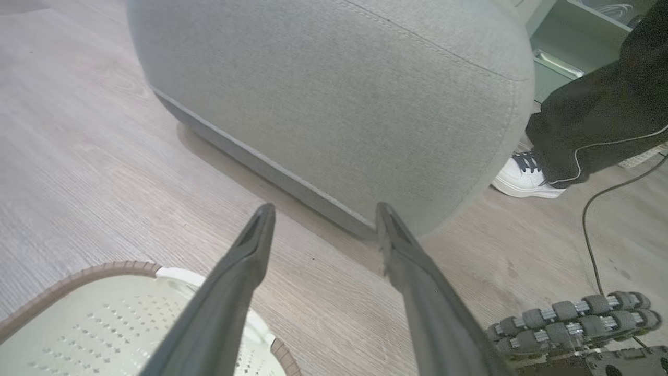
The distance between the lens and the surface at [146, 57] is 37.2 cm.
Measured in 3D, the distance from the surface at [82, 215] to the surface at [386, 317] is 48.9 cm.
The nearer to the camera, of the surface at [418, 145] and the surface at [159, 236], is the surface at [418, 145].
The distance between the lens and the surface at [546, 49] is 124.8 cm.
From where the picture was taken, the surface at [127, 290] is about 22.5 cm away.
